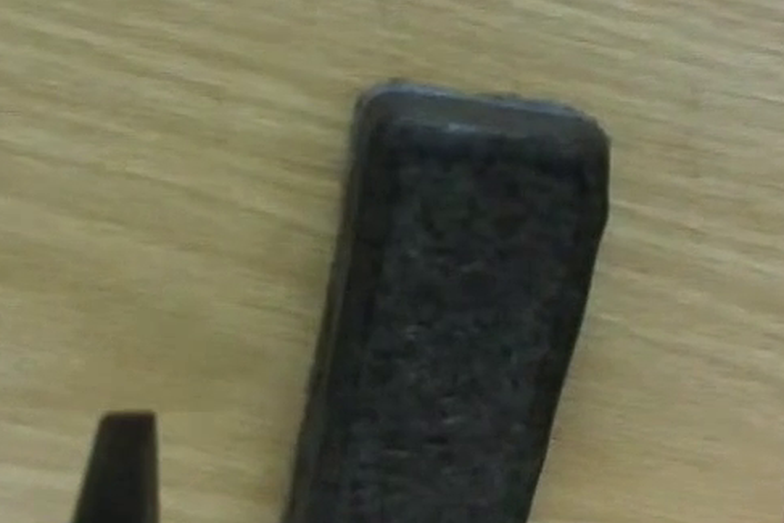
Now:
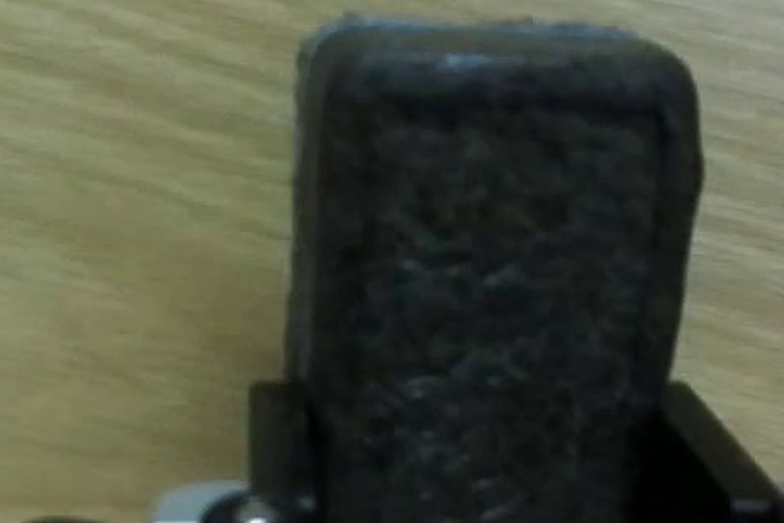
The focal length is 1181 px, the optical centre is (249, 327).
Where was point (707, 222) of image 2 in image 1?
out of view
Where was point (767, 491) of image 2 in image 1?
on the gripper
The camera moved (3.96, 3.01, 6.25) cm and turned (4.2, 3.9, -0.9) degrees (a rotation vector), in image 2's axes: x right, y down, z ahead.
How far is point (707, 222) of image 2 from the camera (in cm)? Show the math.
Same point in image 1: out of view, so can't triangulate
Depth by eye ≈ 20.4 cm
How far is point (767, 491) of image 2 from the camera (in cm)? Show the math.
Same point in image 1: it moves with the camera, so can't triangulate
Depth by eye ≈ 13.2 cm
